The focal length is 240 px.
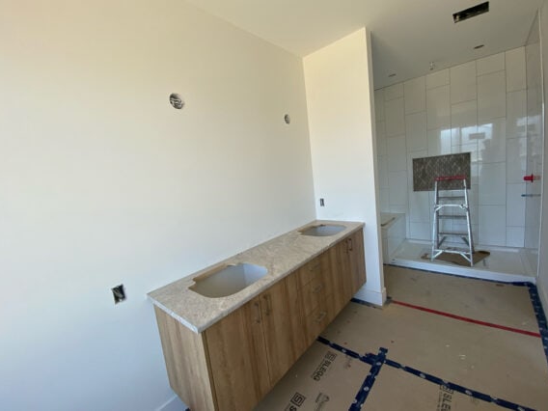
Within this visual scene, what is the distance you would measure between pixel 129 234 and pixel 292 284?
101 centimetres

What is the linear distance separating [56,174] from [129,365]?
3.51 feet

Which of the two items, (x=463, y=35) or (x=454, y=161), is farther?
(x=454, y=161)

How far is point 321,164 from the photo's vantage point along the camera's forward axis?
8.56 ft

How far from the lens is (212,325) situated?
1.09 metres

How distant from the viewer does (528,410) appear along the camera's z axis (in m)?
1.34

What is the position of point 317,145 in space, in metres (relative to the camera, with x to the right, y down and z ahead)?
(0.47, -0.65, 2.60)

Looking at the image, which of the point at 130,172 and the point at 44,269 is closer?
the point at 44,269

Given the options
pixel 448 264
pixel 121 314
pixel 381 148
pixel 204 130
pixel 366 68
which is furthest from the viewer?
pixel 381 148

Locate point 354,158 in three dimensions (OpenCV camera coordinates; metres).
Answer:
(0.78, -0.45, 2.35)

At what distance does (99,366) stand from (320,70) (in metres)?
2.85

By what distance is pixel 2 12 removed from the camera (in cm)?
98

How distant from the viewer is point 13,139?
0.99 meters

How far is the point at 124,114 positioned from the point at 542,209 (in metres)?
3.40

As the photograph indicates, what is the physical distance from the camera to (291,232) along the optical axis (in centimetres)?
239

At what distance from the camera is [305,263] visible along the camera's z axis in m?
1.65

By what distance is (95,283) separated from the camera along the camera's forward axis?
3.95ft

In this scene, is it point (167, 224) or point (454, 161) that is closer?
point (167, 224)

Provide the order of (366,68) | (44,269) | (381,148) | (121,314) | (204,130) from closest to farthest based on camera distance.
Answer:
(44,269) → (121,314) → (204,130) → (366,68) → (381,148)

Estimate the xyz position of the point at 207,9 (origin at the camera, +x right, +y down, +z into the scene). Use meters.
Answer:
(-0.47, -1.38, 1.68)

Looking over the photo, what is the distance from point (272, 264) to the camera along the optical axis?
1.61 meters

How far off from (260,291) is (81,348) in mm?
906

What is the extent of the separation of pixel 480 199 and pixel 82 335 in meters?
4.41
